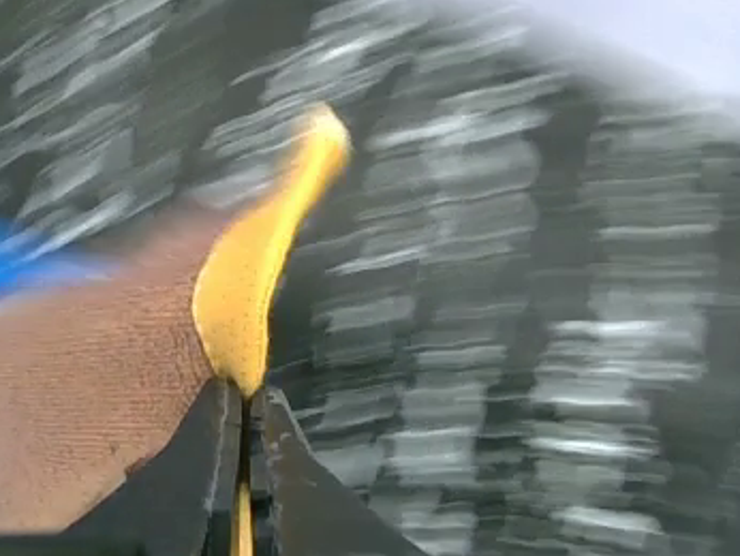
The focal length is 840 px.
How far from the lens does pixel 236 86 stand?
55.7 cm

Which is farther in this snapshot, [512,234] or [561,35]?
[561,35]

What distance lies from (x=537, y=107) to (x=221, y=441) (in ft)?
1.782

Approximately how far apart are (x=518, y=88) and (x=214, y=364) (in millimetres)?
507

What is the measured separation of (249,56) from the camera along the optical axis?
1.852 ft

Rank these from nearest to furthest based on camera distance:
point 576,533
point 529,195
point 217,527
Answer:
point 217,527
point 576,533
point 529,195

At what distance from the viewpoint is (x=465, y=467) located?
54.2 cm

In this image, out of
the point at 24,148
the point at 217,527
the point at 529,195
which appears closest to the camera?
the point at 217,527

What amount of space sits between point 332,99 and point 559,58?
17.3 cm

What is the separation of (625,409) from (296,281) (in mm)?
237

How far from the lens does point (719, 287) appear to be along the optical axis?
619 millimetres

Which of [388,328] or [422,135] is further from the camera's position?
[422,135]

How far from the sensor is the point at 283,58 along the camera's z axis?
0.571 meters

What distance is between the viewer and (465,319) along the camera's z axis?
56.4 cm

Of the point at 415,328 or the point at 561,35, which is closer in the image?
the point at 415,328

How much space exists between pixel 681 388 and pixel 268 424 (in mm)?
530

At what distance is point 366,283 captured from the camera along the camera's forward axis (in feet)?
1.809

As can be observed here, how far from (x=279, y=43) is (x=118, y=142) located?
5.17 inches

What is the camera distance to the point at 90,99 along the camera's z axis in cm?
52.9

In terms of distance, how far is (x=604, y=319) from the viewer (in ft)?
1.936

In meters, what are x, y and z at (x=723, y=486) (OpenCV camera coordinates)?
(0.234, 0.140, 0.586)

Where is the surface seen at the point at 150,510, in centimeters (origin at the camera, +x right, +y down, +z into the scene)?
(-2.3, 2.4, 8.4)

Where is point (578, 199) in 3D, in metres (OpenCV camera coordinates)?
(0.143, -0.054, 0.605)
